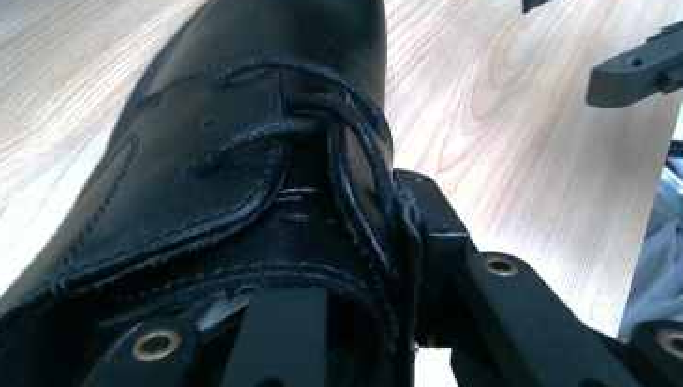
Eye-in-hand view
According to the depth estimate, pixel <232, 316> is 6.8 centimetres from the camera.
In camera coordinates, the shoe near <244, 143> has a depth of 8.1 centimetres.
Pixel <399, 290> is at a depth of 7.8 centimetres.
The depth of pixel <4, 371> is 6.1 centimetres.
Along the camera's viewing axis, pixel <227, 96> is 9.3 centimetres out.
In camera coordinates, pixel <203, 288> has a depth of 6.8 centimetres.
